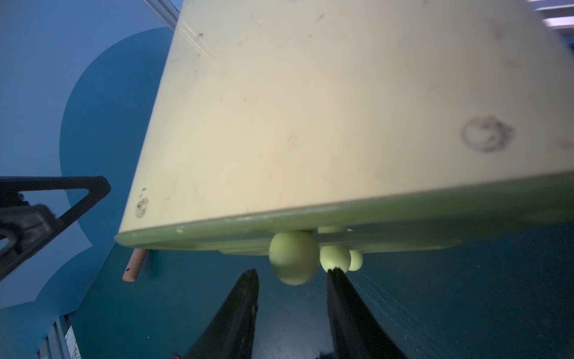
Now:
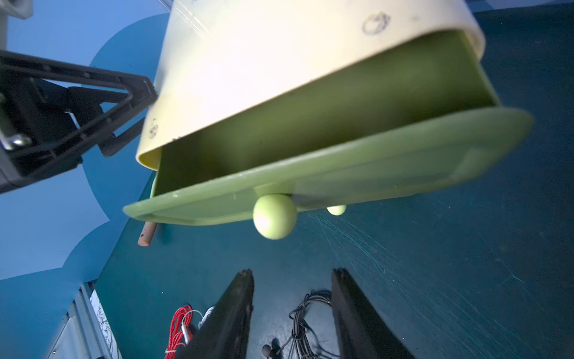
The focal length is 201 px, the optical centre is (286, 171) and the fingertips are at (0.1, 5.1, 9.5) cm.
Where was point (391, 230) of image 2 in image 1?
[412, 287]
